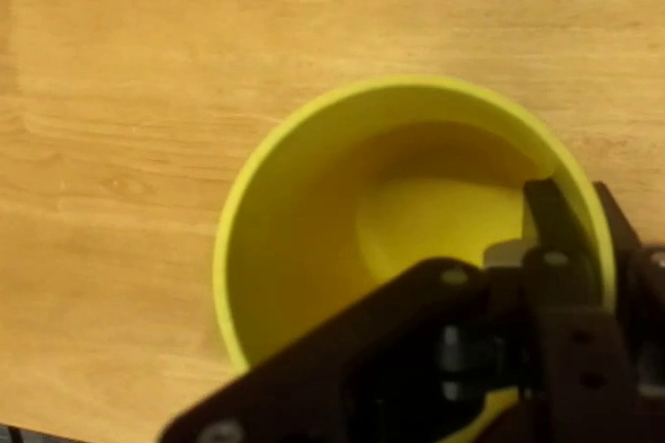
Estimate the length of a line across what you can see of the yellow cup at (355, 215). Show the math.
Real size ~ 8.0 cm
Endpoints: (216, 239), (586, 177)
Size in the image = sqrt((586 - 216)**2 + (239 - 177)**2) = 375 px
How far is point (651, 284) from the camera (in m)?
0.120
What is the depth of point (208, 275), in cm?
41.8
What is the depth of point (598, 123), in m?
0.343
